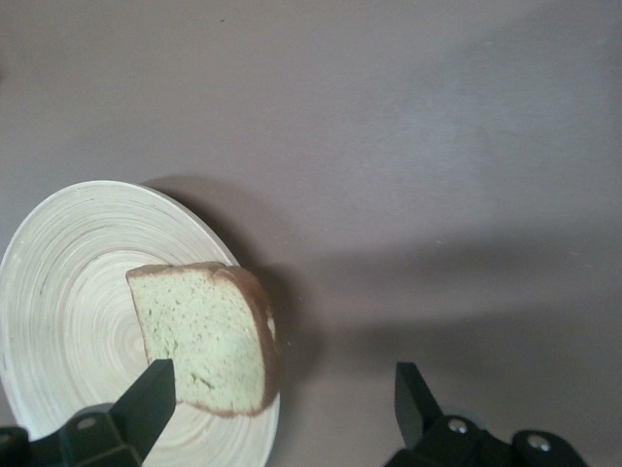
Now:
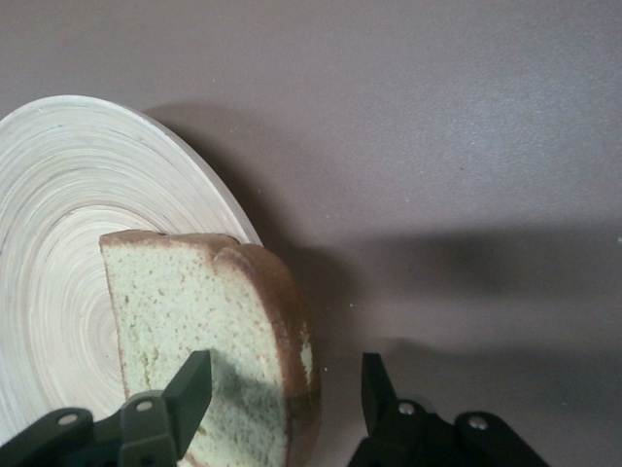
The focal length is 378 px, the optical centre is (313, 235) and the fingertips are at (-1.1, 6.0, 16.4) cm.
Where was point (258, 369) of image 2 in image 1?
[244, 336]
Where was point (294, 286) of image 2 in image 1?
[261, 287]
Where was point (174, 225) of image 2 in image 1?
[178, 259]
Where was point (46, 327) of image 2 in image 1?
[79, 345]
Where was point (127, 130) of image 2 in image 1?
[143, 201]
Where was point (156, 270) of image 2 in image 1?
[173, 289]
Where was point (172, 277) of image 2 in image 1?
[185, 291]
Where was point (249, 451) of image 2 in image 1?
[244, 388]
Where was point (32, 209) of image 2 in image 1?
[66, 258]
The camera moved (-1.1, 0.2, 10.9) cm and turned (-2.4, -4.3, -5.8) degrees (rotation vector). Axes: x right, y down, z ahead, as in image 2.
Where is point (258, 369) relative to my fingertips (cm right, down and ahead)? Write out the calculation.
Same point in image 1: (244, 336)
Lens distortion: small
Corrected for the turn = (244, 336) rotated by (2.4, 4.3, 5.8) degrees = (265, 312)
Parallax in y = 312 - 369 = -57 px
Pixels from centre = 312 - 235 = 77 px
Depth = (focal length * move down - pixels from centre * move ahead) / parallax = (378 * 0.2 - 77 * 10.9) / (-57) = (75.6 - 839.3) / (-57) = -763.7 / (-57) = 13.4 cm
Right of the camera = (x - centre x) * depth / focal length = (258 - 313) * 13.4 / 378 = -1.9 cm
Down from the camera = (y - centre y) * depth / focal length = (369 - 235) * 13.4 / 378 = 4.8 cm
Offset = (right, down, depth) - fingertips = (-1.9, 4.8, 13.4) - (-1.1, 6.0, 16.4) = (-0.8, -1.2, -3.0) cm
Between the fingers? maybe
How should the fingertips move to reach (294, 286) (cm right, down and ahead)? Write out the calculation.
Same point in image 1: (261, 287)
Lens distortion: small
Corrected for the turn = (261, 287) rotated by (2.4, 4.3, 5.8) degrees = (286, 267)
Parallax in y = 267 - 286 = -19 px
Pixels from centre = 267 - 235 = 32 px
Depth = (focal length * move down - pixels from centre * move ahead) / parallax = (378 * 0.2 - 32 * 10.9) / (-19) = (75.6 - 348.8) / (-19) = -273.2 / (-19) = 14.4 cm
Right of the camera = (x - centre x) * depth / focal length = (294 - 313) * 14.4 / 378 = -0.7 cm
Down from the camera = (y - centre y) * depth / focal length = (286 - 235) * 14.4 / 378 = 1.9 cm
Offset = (right, down, depth) - fingertips = (-0.7, 1.9, 14.4) - (-1.1, 6.0, 16.4) = (0.4, -4.1, -2.0) cm
Between the fingers? no
